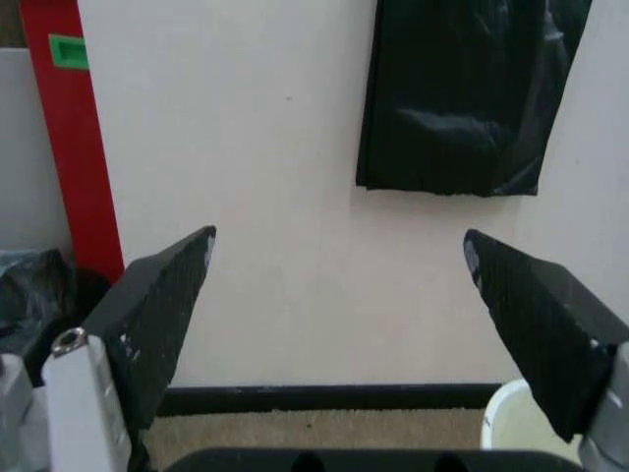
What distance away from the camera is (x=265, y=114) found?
47.0cm

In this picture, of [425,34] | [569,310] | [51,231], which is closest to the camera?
[569,310]

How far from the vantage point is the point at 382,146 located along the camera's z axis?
0.46 m

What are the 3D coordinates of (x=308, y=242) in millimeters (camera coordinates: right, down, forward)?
(-9, 4, 552)

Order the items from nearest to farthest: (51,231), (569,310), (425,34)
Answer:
(569,310) < (425,34) < (51,231)

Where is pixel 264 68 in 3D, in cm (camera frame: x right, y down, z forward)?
(-6.9, -18.1, 44.7)

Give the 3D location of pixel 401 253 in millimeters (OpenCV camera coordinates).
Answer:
(159, 19, 575)

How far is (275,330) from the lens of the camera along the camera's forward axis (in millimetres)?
617

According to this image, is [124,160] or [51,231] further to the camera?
[51,231]

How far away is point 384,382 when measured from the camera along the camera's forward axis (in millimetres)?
691

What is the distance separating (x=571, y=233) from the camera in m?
0.59

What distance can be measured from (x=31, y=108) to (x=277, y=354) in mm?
605

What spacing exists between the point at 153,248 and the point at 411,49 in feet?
1.51

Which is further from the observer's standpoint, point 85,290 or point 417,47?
point 85,290

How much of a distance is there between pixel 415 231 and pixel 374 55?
243 mm

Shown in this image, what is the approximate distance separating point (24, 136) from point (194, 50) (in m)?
0.46

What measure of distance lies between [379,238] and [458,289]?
18.8 centimetres

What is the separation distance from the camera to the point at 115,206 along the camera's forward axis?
19.82 inches

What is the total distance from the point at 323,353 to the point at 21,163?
0.69 meters

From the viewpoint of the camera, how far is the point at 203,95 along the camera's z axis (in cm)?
45.4

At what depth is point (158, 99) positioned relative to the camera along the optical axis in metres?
0.45

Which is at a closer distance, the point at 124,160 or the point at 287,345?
the point at 124,160

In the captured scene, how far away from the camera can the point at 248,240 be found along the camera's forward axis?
21.35 inches
